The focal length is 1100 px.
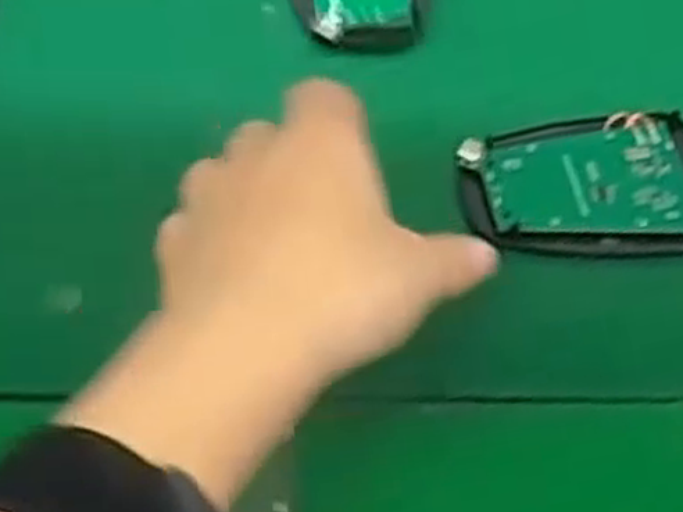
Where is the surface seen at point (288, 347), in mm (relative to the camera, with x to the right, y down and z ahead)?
(-12, 21, 248)

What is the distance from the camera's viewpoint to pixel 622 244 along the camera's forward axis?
395mm

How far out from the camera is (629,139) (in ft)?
1.364

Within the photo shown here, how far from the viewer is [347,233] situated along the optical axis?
28.5cm

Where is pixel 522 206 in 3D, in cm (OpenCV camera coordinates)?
(6.5, -1.8, 39.3)

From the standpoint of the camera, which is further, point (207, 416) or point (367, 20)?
point (367, 20)

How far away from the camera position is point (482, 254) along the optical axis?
1.113 ft

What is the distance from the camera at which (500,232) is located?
0.387 meters

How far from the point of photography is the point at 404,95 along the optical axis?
84.9cm

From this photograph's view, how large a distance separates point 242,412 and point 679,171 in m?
0.237

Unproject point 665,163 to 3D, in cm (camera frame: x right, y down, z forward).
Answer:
(12.2, -3.5, 41.0)

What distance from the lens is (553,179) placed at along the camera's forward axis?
0.401m

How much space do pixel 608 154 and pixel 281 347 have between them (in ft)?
0.686

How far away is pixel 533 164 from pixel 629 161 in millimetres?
37

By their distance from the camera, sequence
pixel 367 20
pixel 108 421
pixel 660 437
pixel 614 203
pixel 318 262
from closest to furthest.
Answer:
pixel 108 421
pixel 318 262
pixel 660 437
pixel 614 203
pixel 367 20

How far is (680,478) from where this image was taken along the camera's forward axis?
35.1 centimetres

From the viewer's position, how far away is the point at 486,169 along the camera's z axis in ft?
1.322

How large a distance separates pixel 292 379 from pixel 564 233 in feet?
0.569

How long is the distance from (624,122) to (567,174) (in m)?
0.038

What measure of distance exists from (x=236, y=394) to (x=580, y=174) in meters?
0.211

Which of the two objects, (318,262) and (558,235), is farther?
(558,235)

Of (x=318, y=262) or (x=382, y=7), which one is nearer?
(x=318, y=262)

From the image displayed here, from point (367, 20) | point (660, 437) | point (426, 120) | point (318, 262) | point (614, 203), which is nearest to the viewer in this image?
point (318, 262)
